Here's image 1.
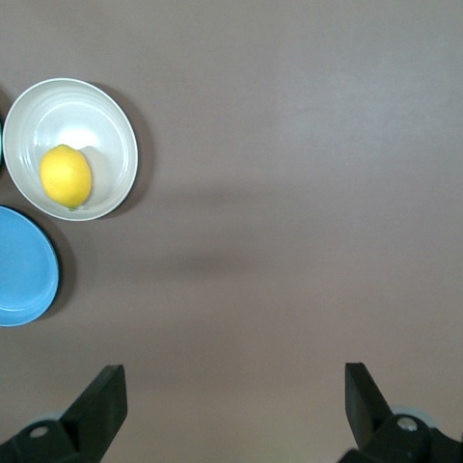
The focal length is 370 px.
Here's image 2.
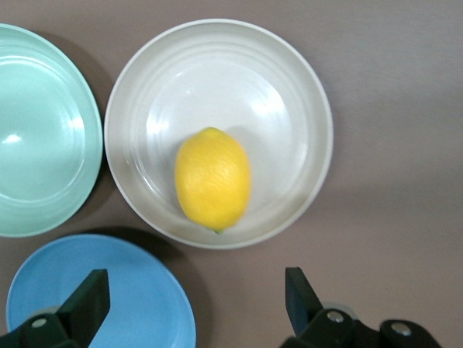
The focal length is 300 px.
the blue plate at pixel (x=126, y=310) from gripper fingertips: 17.5 centimeters.
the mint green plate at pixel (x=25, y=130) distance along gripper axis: 13.9 centimeters.
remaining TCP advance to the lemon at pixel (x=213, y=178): 5.8 centimeters.
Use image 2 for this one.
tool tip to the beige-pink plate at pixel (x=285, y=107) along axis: 10.6 centimeters.
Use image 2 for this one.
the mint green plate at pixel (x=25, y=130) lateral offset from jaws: Left: 17.6 centimeters.
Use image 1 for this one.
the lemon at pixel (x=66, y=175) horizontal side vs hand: Left.
